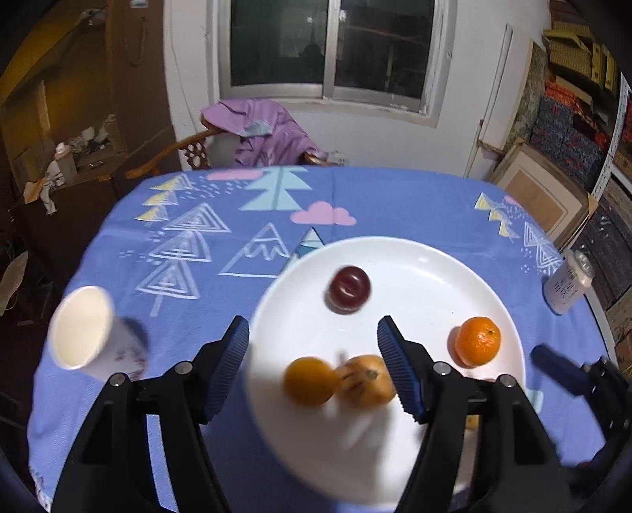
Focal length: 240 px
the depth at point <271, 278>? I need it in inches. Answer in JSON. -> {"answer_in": 10.2}
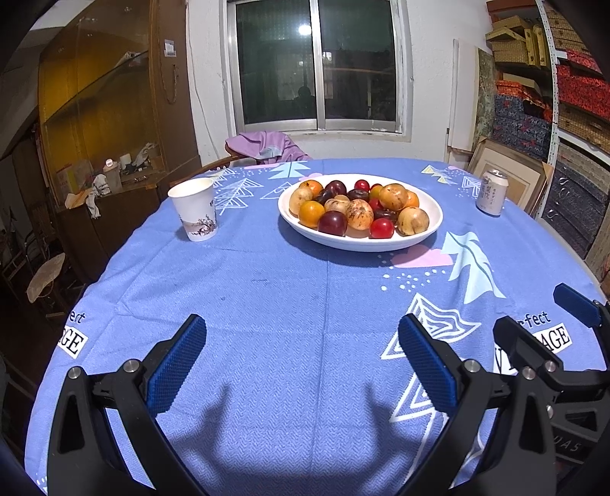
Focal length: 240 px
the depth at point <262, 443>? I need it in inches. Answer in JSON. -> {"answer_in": 4.8}
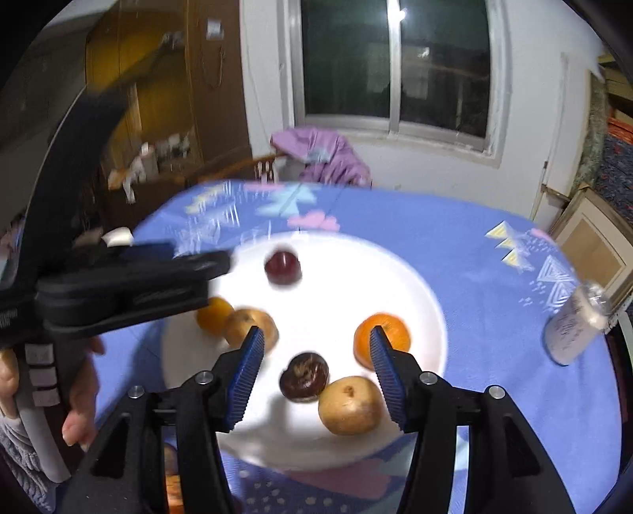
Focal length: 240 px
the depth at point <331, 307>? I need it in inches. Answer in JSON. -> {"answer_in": 9.8}
